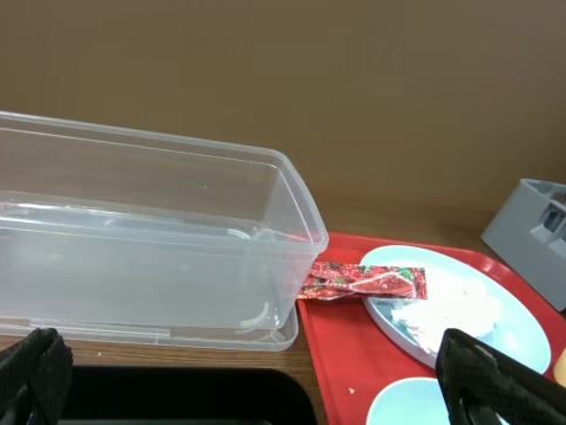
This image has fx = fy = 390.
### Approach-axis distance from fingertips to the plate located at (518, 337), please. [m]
Estimated 0.208 m.

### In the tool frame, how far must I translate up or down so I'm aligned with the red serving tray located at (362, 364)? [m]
The gripper should go 0.180 m down.

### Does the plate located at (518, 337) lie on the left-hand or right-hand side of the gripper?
The plate located at (518, 337)? right.

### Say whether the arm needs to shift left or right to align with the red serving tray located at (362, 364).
Easy: right.

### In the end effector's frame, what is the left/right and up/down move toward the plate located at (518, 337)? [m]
Move the gripper 0.256 m right and 0.199 m down.

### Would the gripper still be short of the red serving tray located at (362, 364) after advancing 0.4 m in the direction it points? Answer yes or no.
No.

